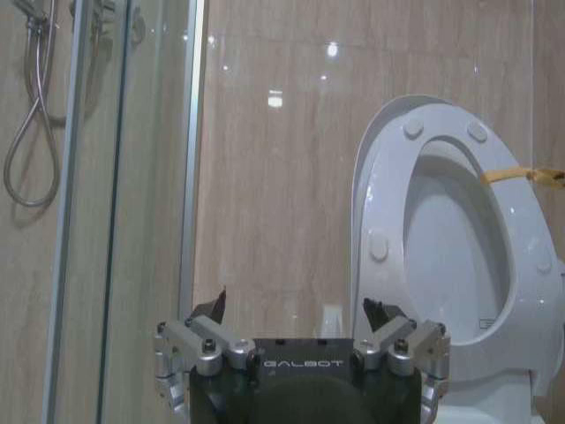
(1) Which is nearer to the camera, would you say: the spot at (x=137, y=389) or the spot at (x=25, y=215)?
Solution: The spot at (x=137, y=389)
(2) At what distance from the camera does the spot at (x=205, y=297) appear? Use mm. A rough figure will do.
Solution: ~815 millimeters
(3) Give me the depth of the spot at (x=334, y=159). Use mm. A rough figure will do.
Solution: ~882 millimeters
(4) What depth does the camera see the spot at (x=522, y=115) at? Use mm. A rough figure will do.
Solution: ~883 millimeters
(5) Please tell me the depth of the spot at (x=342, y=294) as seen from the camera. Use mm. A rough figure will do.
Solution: ~847 millimeters
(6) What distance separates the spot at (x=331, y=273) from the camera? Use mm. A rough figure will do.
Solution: ~852 millimeters
